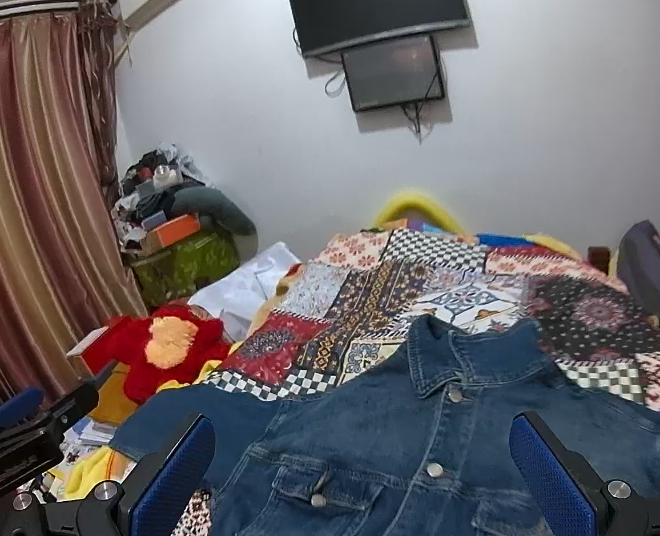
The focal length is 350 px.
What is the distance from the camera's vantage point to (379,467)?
330 millimetres

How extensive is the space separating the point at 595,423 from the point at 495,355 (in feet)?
0.52

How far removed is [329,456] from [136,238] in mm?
1659

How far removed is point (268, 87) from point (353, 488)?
175.7 cm

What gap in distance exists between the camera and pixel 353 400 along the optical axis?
1.430 feet

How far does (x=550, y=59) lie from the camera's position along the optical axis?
1.09 m

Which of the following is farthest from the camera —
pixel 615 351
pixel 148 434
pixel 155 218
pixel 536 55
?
pixel 155 218

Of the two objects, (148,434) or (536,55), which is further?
(536,55)

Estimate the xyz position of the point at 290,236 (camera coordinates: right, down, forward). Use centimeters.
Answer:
(-21.3, -17.6, 190.8)

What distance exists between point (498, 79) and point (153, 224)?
1.69 m

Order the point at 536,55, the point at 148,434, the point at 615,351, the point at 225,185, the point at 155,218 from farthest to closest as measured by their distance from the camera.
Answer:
1. the point at 225,185
2. the point at 155,218
3. the point at 536,55
4. the point at 148,434
5. the point at 615,351

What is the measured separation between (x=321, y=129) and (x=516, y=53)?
3.167 ft

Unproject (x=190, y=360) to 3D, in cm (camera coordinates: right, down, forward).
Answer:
(-31.2, 19.6, 71.9)

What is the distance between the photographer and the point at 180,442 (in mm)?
88

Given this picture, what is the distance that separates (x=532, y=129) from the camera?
1254 mm

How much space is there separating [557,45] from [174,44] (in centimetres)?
198.8

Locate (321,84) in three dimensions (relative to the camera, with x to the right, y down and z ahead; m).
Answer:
(-0.055, -0.872, 1.510)

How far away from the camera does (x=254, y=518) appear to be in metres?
0.31

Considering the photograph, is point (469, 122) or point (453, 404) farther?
point (469, 122)

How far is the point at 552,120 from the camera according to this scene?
1199mm

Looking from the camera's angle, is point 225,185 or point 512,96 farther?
point 225,185

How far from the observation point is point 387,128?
1.50 meters

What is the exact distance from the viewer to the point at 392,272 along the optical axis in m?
0.76
